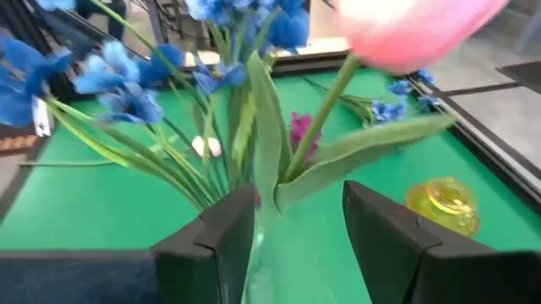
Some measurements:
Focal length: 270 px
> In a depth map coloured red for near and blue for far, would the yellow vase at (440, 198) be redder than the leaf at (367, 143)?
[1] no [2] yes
[1]
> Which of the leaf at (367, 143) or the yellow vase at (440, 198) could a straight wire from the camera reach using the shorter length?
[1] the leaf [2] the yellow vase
[1]
